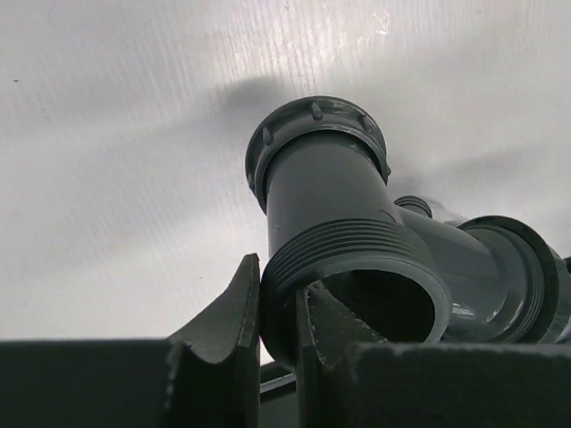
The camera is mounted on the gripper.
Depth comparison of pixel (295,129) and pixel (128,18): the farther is pixel (128,18).
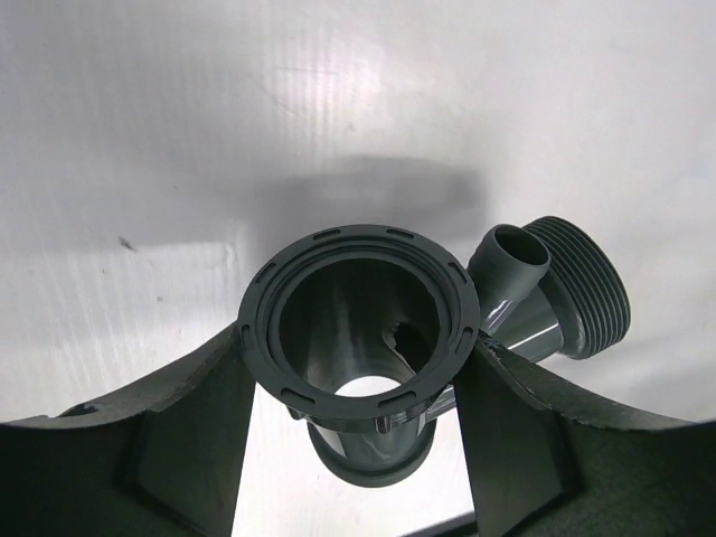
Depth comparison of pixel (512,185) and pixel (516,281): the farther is pixel (512,185).
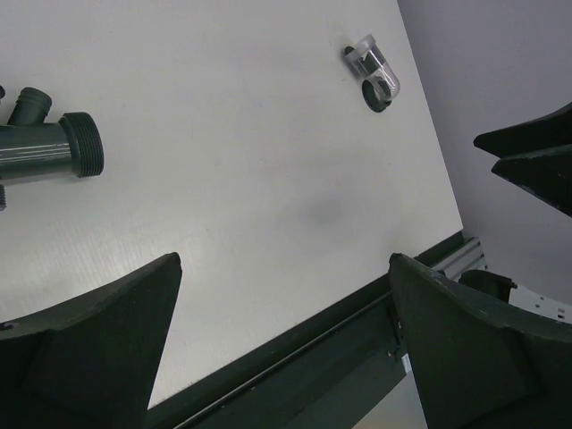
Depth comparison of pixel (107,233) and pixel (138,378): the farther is pixel (107,233).
